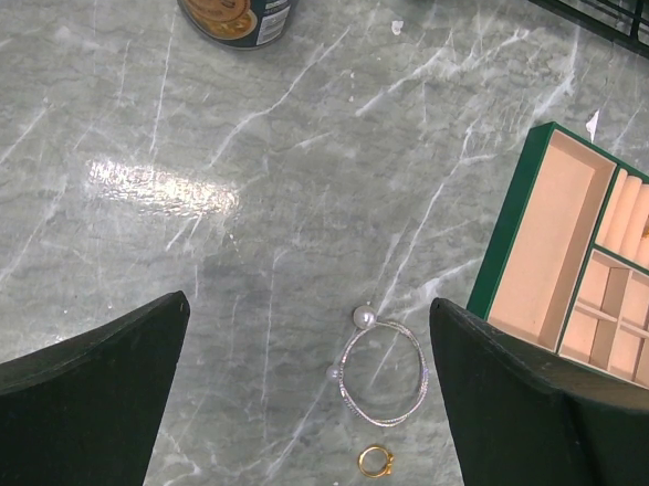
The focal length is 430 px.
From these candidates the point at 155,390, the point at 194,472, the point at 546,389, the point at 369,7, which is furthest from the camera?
the point at 369,7

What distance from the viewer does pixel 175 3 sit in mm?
261

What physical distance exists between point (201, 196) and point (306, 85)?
0.098 metres

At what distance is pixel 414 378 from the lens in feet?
0.997

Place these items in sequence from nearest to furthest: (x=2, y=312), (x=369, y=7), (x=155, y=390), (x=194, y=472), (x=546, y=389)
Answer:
(x=546, y=389) → (x=155, y=390) → (x=2, y=312) → (x=194, y=472) → (x=369, y=7)

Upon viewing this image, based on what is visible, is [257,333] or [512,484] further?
[257,333]

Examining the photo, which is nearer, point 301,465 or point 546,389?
point 546,389

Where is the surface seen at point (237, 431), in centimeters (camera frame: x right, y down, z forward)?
(-5.6, 12.1, 27.3)

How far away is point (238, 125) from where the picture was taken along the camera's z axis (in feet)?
0.889

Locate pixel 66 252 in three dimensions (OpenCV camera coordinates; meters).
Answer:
(-0.148, 0.005, 0.247)

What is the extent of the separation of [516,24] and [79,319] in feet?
1.182

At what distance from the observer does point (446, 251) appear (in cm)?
30.9

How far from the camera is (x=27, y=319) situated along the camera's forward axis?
242 mm

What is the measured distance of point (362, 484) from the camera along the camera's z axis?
29.5 cm

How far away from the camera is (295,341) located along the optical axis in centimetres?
28.2

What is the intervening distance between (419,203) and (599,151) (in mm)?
143

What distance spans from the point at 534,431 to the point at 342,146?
23.7cm

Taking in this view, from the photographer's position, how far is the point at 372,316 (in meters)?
0.281

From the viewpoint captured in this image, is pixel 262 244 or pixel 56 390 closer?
pixel 56 390

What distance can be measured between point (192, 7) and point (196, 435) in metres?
0.251

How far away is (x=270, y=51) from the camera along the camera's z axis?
0.276m

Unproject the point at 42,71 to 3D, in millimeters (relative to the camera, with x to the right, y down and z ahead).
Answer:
(-159, -97, 243)

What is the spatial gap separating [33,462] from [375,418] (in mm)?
255
